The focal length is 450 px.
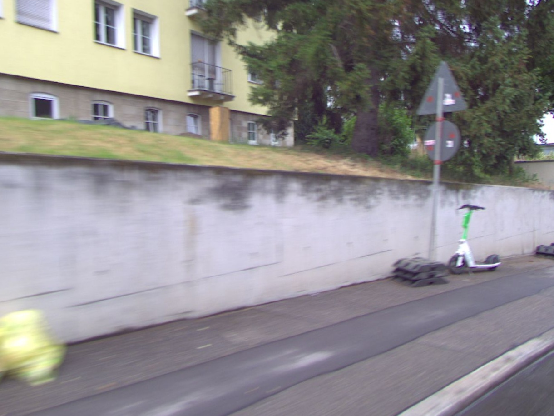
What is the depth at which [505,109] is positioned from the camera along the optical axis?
9.19m

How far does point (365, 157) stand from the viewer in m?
11.8

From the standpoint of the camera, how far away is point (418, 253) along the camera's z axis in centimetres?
768

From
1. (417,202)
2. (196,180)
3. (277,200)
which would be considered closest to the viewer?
(196,180)

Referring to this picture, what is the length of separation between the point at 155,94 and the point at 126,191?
12.0 m

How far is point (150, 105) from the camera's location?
15.1 m

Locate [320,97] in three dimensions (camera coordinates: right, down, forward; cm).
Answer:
(150, -373, 1579)

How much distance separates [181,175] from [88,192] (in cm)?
94

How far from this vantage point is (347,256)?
6.33 metres

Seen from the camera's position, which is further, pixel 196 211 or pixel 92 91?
pixel 92 91

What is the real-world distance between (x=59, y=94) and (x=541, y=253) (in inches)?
504

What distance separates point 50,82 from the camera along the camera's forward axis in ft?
39.2

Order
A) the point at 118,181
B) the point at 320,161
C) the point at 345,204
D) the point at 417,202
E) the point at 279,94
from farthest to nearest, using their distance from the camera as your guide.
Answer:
the point at 279,94 → the point at 320,161 → the point at 417,202 → the point at 345,204 → the point at 118,181

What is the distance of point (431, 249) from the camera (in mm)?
8004

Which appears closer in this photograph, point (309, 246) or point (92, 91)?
point (309, 246)

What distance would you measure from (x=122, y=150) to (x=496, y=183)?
7528 millimetres

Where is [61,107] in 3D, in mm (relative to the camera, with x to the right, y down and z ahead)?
(-6108, -2726, 12279)

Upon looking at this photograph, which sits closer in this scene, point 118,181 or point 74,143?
point 118,181

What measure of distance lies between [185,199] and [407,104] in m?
7.09

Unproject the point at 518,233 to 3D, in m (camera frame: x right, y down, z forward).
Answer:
(5.29, 0.54, 10.40)

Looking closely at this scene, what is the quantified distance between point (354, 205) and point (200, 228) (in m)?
2.63

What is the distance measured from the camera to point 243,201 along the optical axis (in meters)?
4.96

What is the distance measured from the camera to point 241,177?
194 inches
